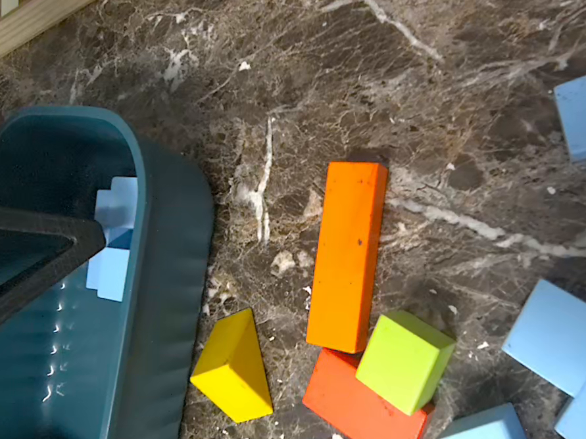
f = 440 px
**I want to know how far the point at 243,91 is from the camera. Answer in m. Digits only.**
0.29

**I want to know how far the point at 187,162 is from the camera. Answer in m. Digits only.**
0.28

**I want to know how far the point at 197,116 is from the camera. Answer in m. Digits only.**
0.31

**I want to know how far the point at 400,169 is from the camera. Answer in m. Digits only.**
0.22

